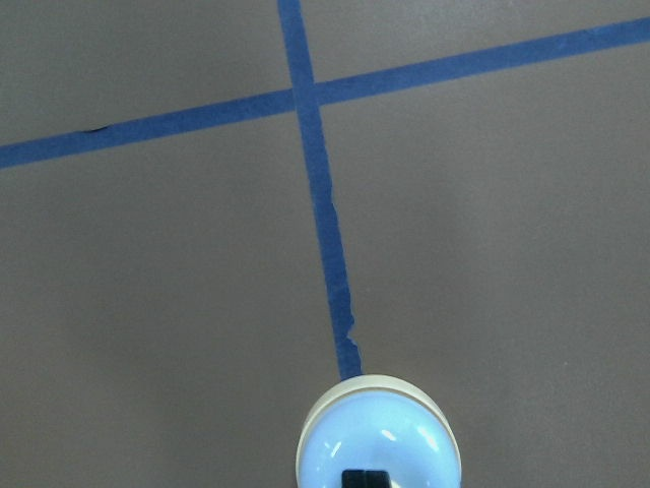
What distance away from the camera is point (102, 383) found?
204mm

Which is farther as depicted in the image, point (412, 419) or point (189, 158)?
point (189, 158)

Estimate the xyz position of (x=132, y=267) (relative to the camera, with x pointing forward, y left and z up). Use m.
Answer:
(0.205, 0.084, -0.011)

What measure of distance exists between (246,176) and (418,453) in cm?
12.8

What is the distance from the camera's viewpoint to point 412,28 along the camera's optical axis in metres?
0.200

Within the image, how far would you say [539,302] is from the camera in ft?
0.635

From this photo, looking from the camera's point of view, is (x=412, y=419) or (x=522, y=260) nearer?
(x=412, y=419)

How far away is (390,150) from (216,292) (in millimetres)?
96

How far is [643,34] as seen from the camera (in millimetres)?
192

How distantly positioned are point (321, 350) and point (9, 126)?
6.72 inches

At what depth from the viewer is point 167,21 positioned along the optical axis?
0.672 feet

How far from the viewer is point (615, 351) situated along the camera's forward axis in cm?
19.2

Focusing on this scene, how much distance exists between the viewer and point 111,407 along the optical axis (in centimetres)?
20.4

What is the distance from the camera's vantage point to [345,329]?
0.198 metres

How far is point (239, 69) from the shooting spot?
0.664 ft

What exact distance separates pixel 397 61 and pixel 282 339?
0.419 feet

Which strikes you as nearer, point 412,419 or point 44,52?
point 412,419

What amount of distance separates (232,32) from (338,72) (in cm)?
5.0

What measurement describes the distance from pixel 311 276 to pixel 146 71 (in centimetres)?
11.5

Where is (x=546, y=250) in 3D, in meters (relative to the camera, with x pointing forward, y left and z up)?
(0.194, -0.092, -0.003)

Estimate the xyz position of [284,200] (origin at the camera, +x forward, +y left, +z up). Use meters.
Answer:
(0.201, 0.017, 0.018)
